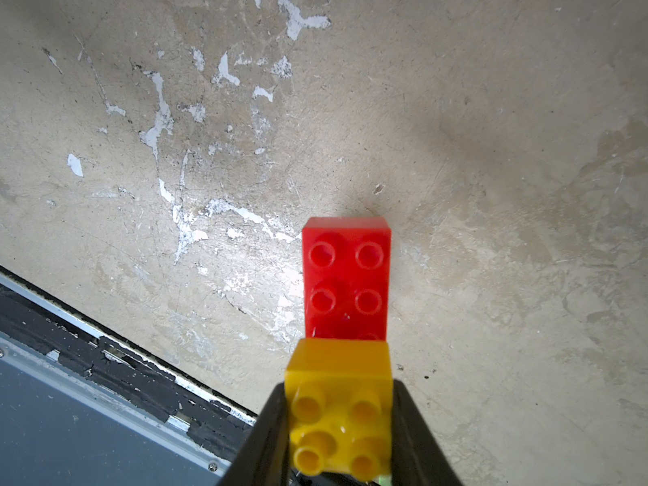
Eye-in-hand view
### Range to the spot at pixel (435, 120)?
0.204 m

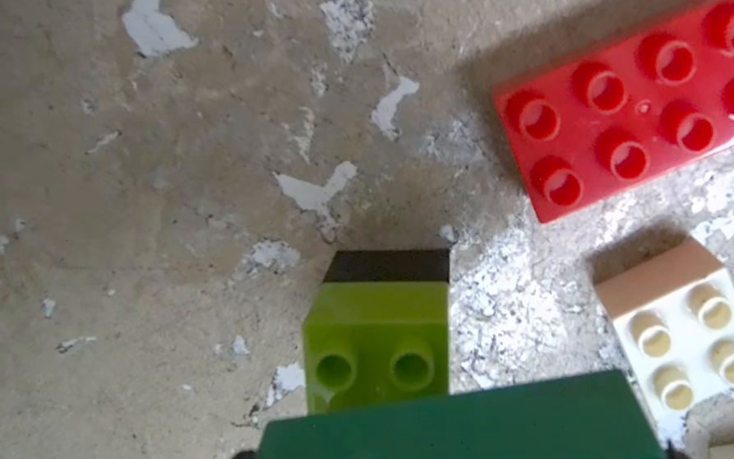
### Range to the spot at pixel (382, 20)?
0.139 m

